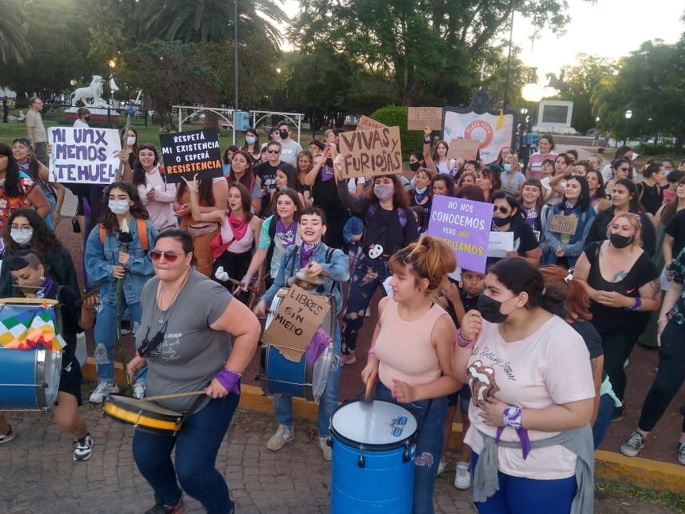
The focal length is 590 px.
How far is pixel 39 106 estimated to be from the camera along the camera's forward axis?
531 inches

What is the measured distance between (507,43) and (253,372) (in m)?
36.2

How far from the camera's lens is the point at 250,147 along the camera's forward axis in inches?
478

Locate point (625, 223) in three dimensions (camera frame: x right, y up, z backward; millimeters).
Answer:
(2021, 241, -4239)

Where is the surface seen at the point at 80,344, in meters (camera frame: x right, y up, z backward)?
(-2.04, -0.68, -4.64)

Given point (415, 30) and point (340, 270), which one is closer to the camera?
point (340, 270)

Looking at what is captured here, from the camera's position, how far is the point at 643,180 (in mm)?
8251

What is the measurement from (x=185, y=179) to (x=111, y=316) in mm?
2021

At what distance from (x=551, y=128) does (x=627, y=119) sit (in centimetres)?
685

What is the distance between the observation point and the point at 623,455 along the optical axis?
174 inches

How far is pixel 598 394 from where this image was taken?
3.21 metres

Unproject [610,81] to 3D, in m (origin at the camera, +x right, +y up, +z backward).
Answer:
(27.33, 17.88, -60.39)

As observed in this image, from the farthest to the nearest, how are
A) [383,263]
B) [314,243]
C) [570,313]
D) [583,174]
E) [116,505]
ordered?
[583,174]
[383,263]
[314,243]
[116,505]
[570,313]

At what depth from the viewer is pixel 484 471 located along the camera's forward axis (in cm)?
277

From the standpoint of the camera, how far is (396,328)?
332 cm

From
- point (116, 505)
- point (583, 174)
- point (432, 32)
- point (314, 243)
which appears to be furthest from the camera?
point (432, 32)

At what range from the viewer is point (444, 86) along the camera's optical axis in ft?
119

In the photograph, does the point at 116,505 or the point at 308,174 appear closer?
the point at 116,505

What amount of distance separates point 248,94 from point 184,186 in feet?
91.6

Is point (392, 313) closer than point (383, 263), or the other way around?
point (392, 313)

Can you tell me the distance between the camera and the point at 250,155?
862 cm

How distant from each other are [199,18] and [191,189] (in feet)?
114

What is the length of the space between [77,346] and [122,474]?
1.04m
